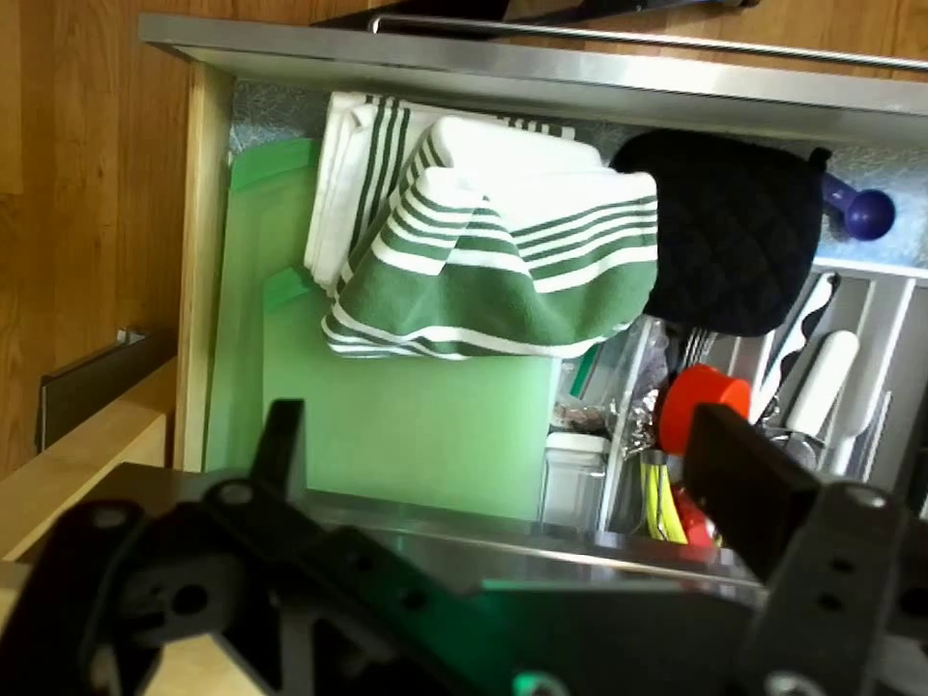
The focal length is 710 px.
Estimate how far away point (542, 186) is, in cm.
58.9
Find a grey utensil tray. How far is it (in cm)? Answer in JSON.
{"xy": [925, 313], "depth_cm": 65.8}
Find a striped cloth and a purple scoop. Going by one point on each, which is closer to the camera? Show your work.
Striped cloth: pixel (508, 275), depth ≈ 56.8 cm
Purple scoop: pixel (867, 214), depth ≈ 63.7 cm
Comparison: 56.8 < 63.7
Closer: striped cloth
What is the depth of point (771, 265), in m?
0.604
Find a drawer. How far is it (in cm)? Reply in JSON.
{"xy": [556, 69], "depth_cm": 48.0}
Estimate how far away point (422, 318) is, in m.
0.578
